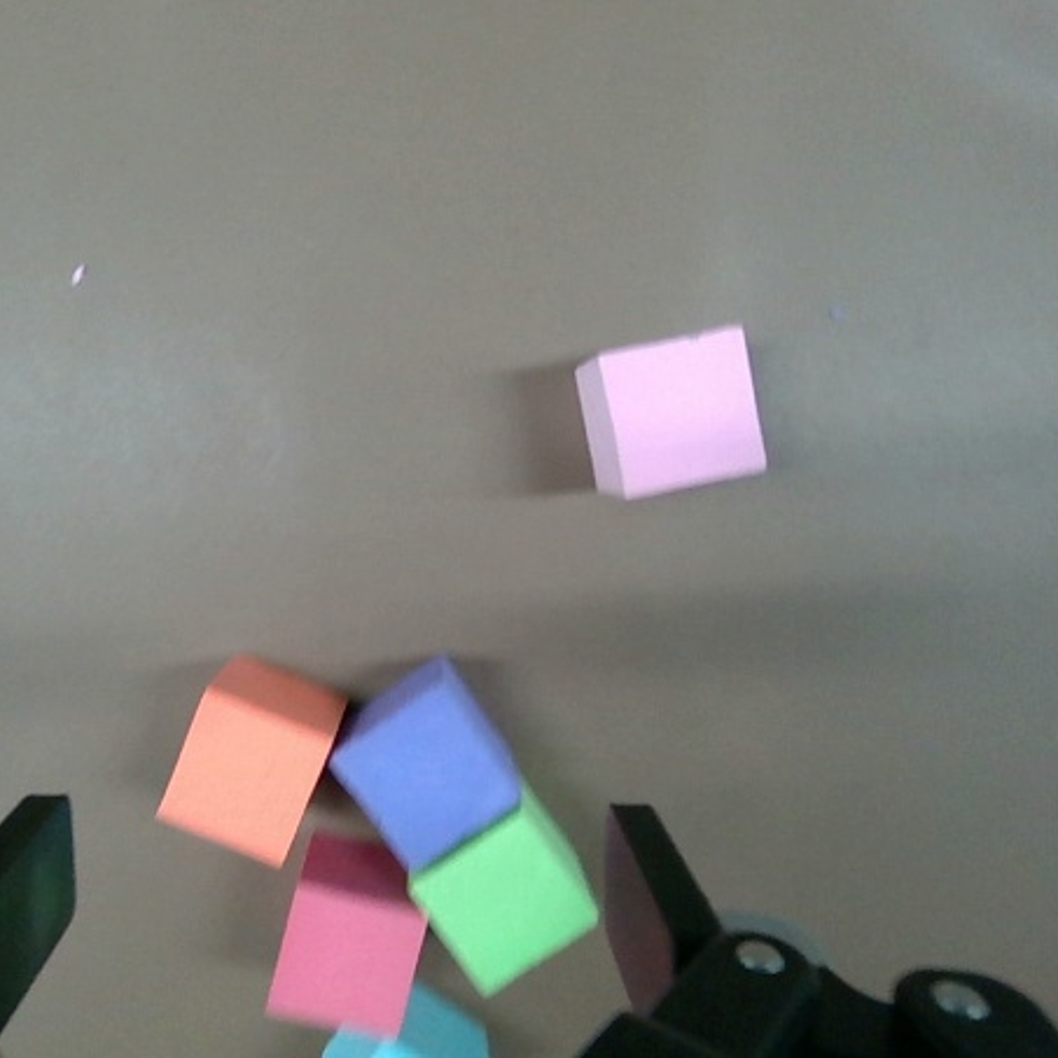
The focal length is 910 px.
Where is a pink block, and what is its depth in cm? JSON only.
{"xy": [666, 405], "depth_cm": 36.7}
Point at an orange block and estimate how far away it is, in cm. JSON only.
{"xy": [253, 760], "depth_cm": 38.5}
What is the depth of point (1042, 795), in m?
0.443
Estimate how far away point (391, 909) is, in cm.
39.4
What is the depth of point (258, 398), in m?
0.437
